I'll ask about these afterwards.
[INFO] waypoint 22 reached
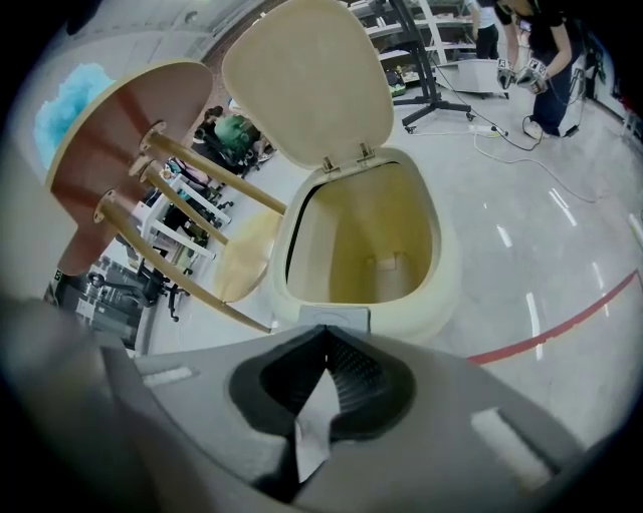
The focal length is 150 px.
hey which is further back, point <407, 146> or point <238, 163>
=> point <238, 163>
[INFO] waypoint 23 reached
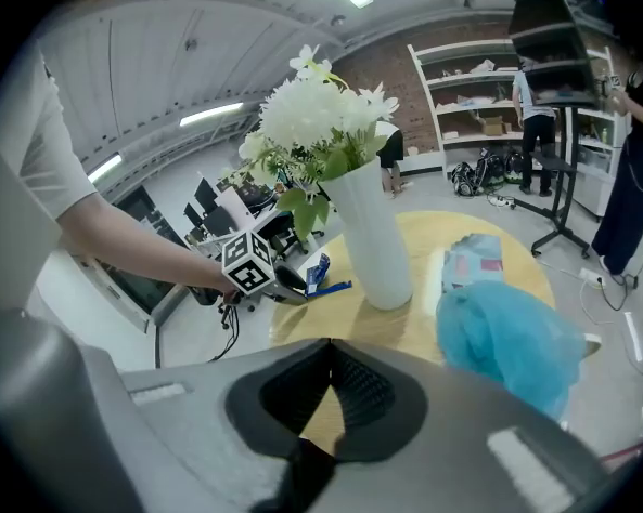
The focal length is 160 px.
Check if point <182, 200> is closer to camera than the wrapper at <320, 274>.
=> no
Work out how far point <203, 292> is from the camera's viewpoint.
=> 138.8 cm
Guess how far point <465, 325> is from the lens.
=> 13.7 cm
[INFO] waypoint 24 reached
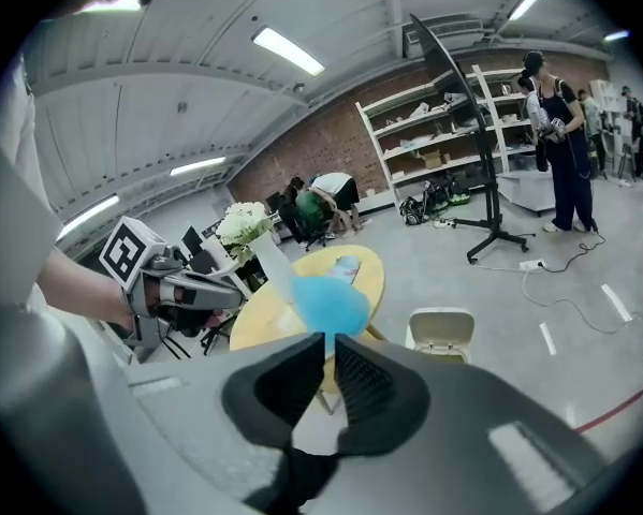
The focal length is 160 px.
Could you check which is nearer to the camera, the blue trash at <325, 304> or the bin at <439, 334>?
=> the blue trash
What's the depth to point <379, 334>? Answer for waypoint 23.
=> 25.1 cm
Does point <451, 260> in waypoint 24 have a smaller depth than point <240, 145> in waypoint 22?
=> yes
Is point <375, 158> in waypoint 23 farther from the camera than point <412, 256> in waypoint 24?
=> no
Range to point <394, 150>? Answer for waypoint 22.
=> 19.1 cm
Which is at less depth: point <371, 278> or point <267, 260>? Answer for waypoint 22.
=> point <267, 260>
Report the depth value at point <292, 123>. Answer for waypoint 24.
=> 291.1 cm
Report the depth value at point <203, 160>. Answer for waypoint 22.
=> 28.2 cm
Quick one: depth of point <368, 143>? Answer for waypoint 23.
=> 15.2 cm
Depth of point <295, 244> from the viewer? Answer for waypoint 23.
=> 246.5 cm
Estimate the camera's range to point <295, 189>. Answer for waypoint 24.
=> 290.4 cm
